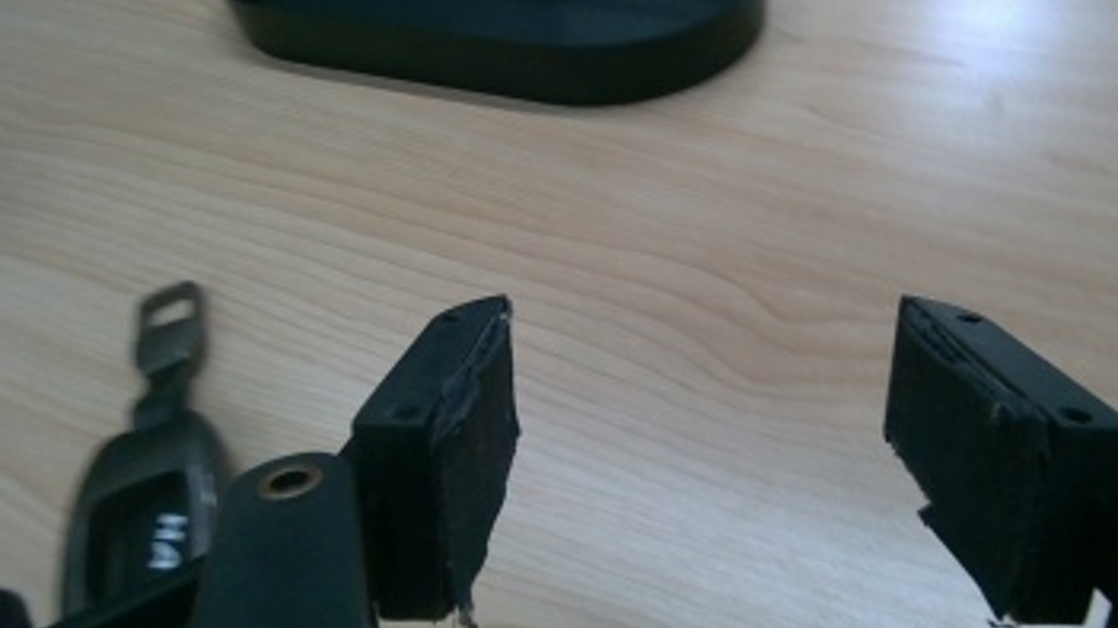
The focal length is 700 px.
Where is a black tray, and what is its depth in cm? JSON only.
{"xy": [571, 11], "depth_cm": 35.0}
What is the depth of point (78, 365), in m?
0.233
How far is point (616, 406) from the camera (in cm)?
20.6
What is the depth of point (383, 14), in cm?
36.7
